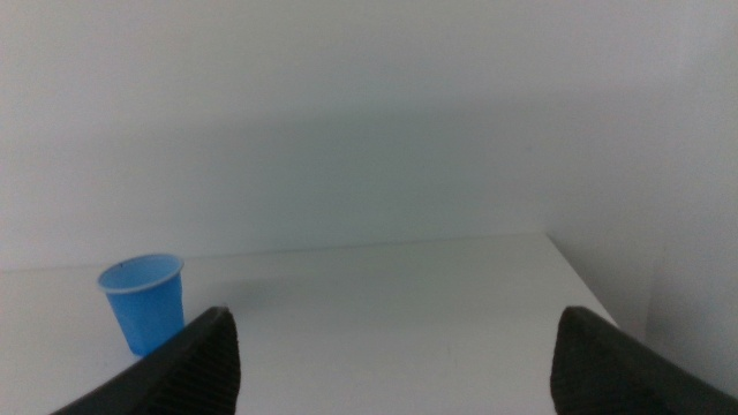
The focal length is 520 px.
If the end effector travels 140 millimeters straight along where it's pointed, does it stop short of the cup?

Yes

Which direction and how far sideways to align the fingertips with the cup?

Left 217 millimeters

